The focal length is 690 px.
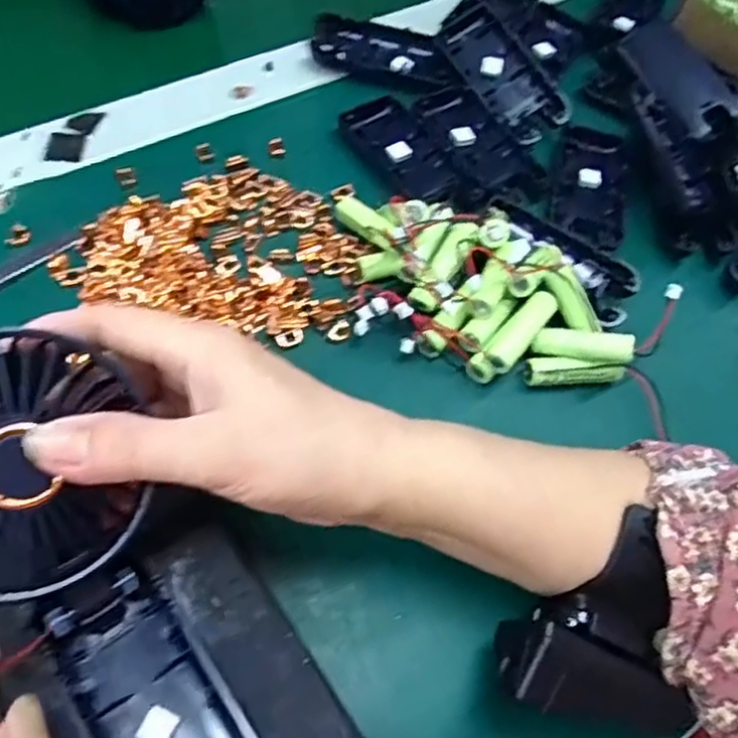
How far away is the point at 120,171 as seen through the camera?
1.272 feet

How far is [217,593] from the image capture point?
0.851ft

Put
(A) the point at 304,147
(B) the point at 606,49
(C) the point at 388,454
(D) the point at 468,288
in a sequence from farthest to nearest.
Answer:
(B) the point at 606,49, (A) the point at 304,147, (D) the point at 468,288, (C) the point at 388,454

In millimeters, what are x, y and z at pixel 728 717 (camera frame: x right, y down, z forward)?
(136, 132, 264)

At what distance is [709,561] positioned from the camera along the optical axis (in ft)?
0.820

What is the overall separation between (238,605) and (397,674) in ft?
0.261

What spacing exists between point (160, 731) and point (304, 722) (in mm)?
49

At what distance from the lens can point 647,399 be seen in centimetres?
36.1

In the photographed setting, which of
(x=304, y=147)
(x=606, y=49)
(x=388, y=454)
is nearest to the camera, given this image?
(x=388, y=454)

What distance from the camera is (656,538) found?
248mm

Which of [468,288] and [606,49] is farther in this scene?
[606,49]

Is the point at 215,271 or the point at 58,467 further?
the point at 215,271

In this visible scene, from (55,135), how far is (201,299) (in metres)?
0.148

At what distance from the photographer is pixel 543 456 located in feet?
0.877

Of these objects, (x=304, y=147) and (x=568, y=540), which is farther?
(x=304, y=147)

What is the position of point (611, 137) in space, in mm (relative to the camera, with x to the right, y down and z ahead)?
(156, -149, 446)

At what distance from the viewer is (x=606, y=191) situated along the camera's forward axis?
423 millimetres

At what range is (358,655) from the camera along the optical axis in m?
0.289

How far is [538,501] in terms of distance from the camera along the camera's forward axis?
25.3 centimetres

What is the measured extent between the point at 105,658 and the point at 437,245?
243 millimetres

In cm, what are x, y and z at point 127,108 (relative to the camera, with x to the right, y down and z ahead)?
(-14.5, -15.7, 41.4)

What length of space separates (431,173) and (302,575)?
0.830 ft

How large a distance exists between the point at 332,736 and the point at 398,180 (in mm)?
293
